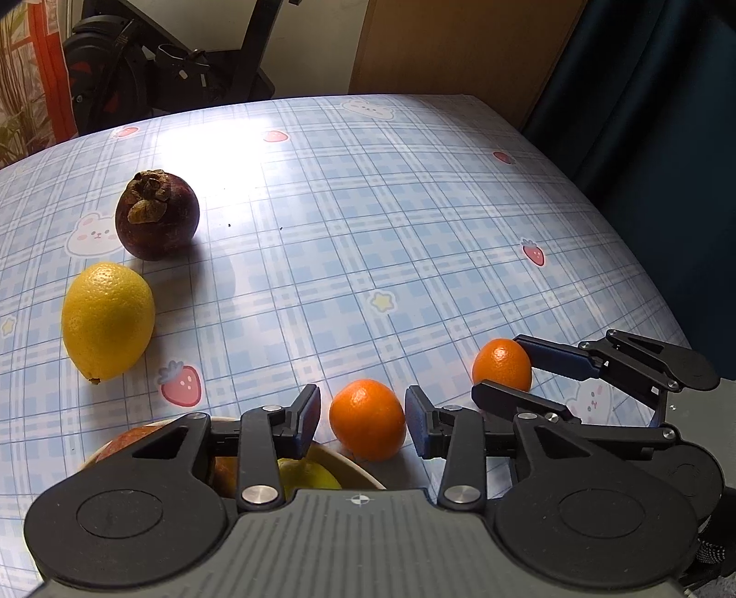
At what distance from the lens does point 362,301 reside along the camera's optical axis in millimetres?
223

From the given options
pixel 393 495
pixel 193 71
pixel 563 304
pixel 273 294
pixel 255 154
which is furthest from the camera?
pixel 193 71

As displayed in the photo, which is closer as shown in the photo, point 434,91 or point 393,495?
point 393,495

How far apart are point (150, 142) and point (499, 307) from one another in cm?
36.7

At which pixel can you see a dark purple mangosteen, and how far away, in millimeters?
[157,220], 171 millimeters

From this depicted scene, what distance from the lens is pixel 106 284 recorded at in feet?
0.449

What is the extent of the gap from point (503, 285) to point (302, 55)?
1165 mm

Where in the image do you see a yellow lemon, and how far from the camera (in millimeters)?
(109, 319), 134 millimeters

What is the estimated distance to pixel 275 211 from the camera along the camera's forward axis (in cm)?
25.0

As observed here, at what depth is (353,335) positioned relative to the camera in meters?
0.209

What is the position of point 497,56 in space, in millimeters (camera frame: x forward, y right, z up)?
(410, 219, 412)

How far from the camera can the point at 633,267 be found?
0.322 meters

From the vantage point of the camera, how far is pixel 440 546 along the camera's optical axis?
4.6 cm

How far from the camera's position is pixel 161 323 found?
0.614ft

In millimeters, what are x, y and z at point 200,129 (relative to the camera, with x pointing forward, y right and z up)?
(297, -169, 191)

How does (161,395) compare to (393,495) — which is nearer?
(393,495)

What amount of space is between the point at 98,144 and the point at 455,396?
1.415 feet

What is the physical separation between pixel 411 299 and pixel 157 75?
41.11 inches

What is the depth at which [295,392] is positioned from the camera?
18.4 cm
